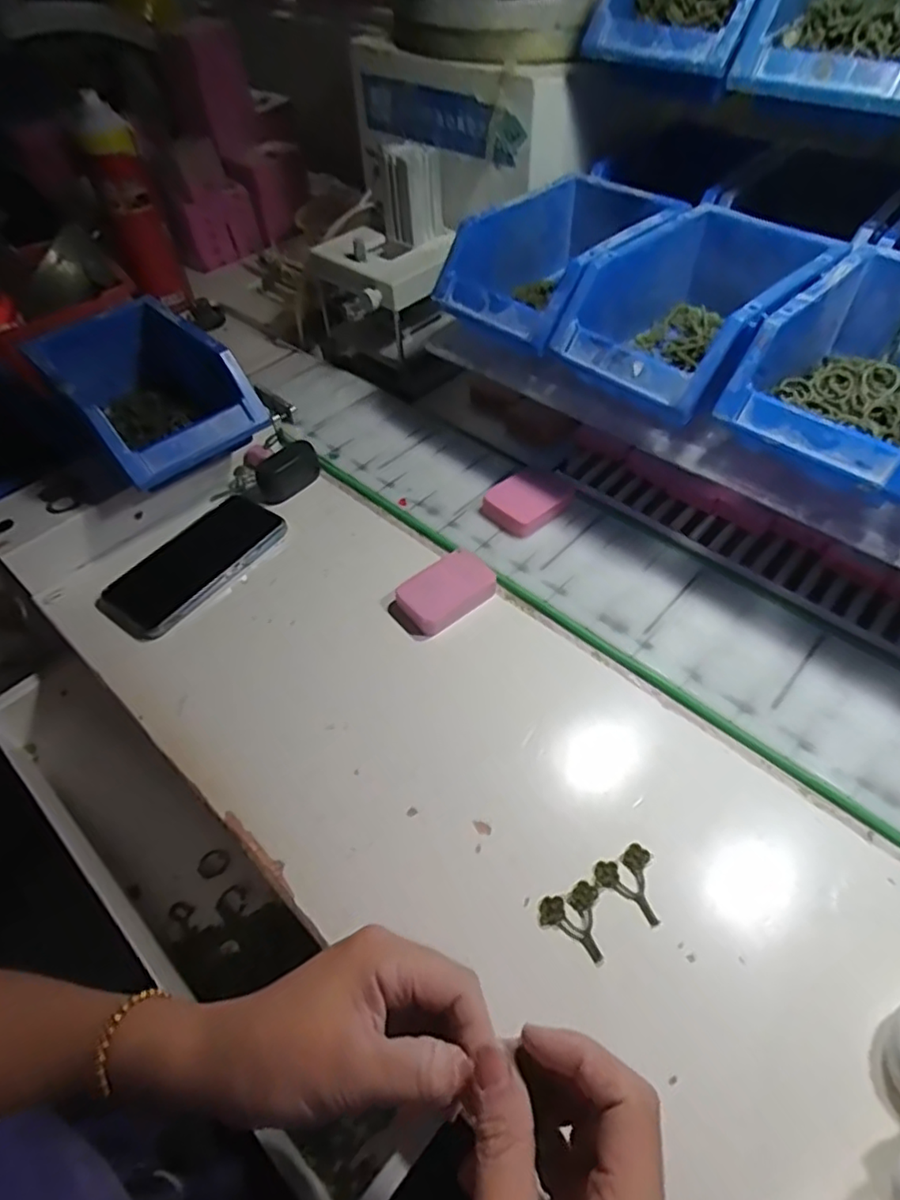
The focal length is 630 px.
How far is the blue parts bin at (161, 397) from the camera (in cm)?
54.9
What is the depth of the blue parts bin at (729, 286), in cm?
46.5
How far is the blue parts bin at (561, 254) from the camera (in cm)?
51.5
